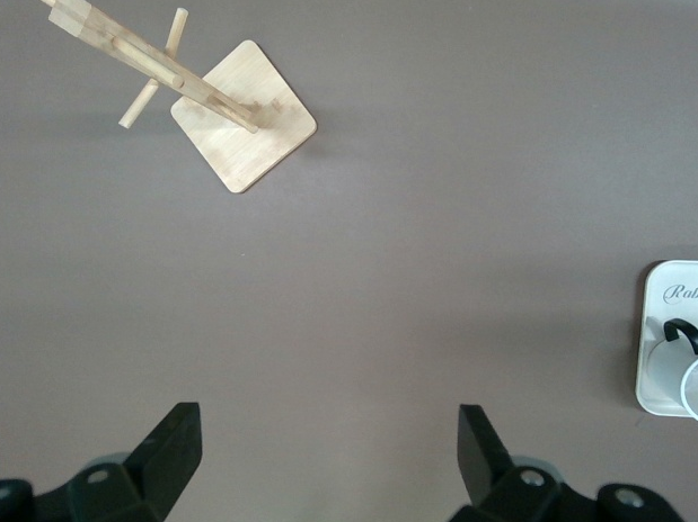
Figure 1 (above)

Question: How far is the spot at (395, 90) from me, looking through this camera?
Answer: about 61.2 centimeters

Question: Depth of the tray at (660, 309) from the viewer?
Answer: about 59.4 centimeters

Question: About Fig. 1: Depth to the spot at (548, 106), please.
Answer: about 58.9 centimeters

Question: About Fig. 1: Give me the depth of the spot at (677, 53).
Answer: about 56.2 centimeters

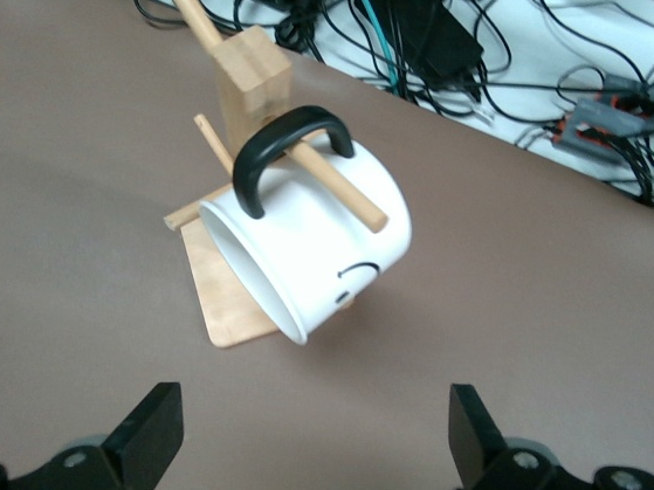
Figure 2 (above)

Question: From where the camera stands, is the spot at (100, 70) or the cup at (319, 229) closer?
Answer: the cup at (319, 229)

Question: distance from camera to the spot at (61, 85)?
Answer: about 55.0 centimeters

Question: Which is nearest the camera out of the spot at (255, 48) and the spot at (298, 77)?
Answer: the spot at (255, 48)

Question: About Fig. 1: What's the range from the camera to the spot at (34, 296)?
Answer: about 71.3 centimeters

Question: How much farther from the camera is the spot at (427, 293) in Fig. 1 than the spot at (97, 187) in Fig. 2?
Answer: 11.4 centimeters

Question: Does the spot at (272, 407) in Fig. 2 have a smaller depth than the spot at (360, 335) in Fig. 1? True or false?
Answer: true

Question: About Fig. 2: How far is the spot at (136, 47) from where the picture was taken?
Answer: about 57.3 centimeters

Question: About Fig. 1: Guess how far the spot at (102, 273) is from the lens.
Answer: about 69.5 centimeters

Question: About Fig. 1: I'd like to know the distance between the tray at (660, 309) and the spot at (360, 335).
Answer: about 42.2 centimeters

